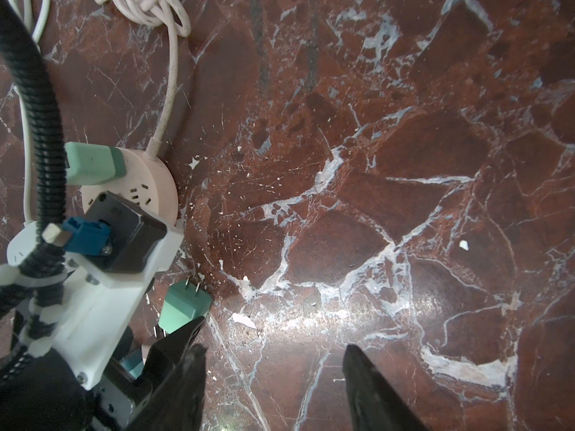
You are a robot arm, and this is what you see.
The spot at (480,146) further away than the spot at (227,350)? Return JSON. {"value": false}
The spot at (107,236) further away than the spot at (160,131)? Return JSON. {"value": false}
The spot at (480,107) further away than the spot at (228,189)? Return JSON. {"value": false}
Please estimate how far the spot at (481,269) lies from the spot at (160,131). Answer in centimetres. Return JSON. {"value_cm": 29.4}
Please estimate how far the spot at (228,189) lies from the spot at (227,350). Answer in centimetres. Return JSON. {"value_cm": 16.0}
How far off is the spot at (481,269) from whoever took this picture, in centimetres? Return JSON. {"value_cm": 19.2}
